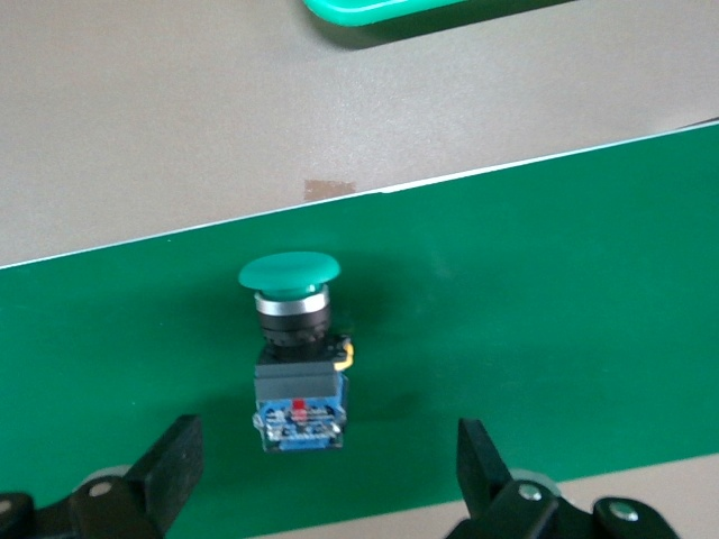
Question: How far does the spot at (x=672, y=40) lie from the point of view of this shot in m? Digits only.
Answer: 0.240

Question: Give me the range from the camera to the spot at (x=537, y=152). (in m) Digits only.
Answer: 0.250

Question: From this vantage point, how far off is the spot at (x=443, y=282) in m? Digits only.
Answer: 0.189

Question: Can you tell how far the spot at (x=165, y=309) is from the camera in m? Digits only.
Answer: 0.192

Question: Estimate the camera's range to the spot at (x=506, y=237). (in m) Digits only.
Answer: 0.186

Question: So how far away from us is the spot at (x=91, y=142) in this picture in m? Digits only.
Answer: 0.252

